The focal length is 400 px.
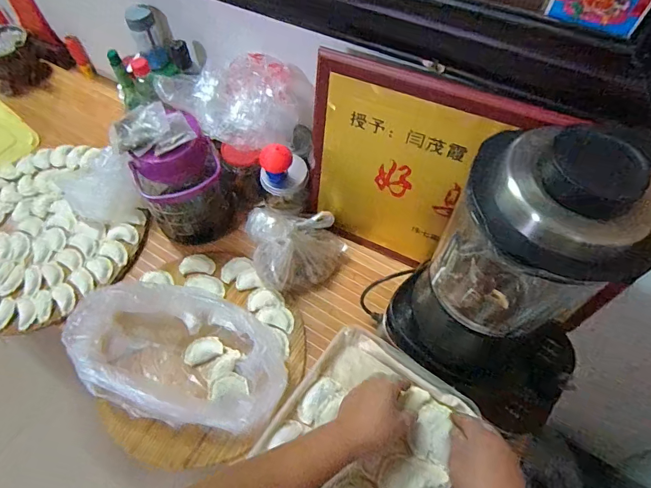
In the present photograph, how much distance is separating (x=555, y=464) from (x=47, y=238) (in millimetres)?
1261

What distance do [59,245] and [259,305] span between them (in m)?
0.436

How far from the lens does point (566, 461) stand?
39.43 inches

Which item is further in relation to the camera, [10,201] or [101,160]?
[10,201]

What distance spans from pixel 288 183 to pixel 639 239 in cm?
50.1

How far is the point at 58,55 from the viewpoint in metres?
1.027

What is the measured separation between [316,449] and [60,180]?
2.618 feet

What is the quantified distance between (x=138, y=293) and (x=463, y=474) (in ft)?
1.639

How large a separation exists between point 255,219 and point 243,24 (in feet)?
1.213

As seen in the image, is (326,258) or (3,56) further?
(3,56)

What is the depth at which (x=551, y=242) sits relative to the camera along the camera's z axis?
0.346m

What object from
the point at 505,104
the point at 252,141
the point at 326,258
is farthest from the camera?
the point at 326,258

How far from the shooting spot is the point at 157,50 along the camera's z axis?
0.783 metres

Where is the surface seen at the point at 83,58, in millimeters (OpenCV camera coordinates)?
(-652, -500, 1020)

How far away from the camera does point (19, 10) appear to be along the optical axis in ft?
3.384

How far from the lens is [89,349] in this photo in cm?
57.9

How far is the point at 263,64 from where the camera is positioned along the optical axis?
2.155 feet

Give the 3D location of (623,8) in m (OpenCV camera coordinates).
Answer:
(0.272, -0.217, 0.395)

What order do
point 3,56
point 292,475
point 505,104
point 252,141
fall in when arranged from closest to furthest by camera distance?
point 292,475, point 505,104, point 252,141, point 3,56

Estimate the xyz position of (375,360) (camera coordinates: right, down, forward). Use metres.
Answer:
(0.071, 0.173, 0.600)

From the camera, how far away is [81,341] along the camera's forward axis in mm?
574

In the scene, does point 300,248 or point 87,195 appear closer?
point 300,248

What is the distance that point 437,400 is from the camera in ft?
1.842
